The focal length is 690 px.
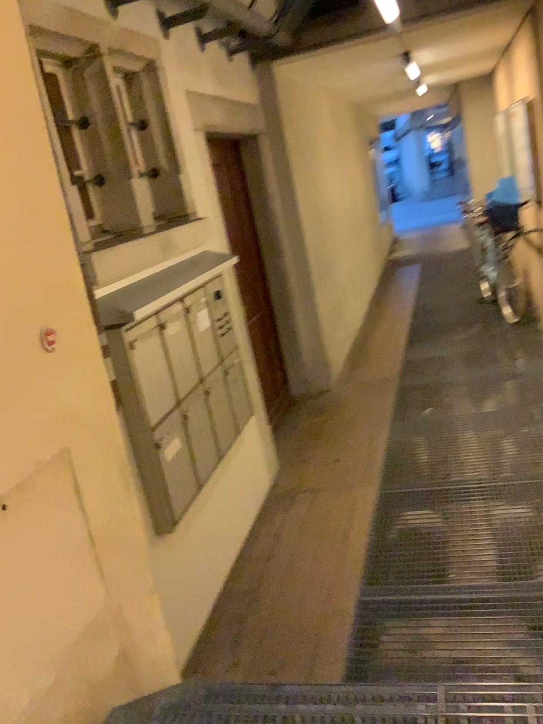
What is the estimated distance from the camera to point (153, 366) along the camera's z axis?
8.82 feet

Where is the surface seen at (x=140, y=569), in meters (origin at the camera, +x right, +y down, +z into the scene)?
(-0.42, 0.66, 2.21)

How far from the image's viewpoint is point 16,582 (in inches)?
67.0

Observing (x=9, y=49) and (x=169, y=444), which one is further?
(x=169, y=444)

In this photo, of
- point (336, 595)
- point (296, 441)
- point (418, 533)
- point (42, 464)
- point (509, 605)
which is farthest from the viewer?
point (296, 441)

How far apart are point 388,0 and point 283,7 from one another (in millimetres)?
910

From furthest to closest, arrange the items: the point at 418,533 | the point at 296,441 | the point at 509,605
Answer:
the point at 296,441 > the point at 418,533 > the point at 509,605

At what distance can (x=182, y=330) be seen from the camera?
2.94m

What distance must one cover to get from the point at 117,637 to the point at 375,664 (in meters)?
0.88

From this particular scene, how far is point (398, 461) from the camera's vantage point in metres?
4.23

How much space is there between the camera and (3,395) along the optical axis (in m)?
1.70

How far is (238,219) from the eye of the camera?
16.2ft

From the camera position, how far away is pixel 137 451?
2505 millimetres

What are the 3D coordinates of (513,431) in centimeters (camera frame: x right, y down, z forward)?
(148, 43, 426)

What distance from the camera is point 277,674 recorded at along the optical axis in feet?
8.50

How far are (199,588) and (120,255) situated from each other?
4.64 ft

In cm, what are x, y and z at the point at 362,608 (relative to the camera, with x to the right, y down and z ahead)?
(38, 103, 289)

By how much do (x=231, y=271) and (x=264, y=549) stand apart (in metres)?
1.43

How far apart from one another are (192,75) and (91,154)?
119 cm

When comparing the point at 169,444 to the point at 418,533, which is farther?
the point at 418,533

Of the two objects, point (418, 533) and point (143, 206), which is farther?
point (418, 533)

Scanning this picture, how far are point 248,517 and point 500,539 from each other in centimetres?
128

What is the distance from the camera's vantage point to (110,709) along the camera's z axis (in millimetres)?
2031
